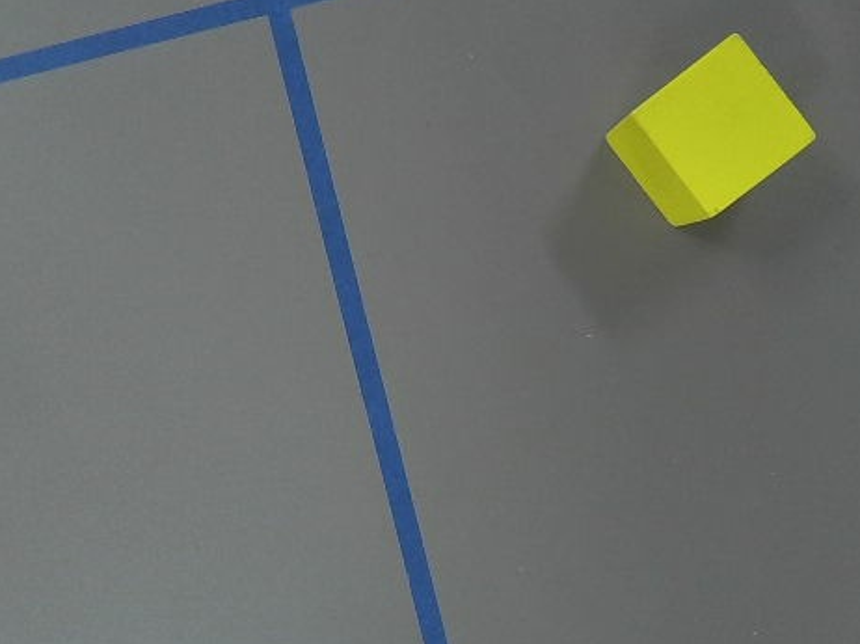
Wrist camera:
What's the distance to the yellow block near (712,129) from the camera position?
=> 319 mm
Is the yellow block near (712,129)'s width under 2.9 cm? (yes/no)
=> No
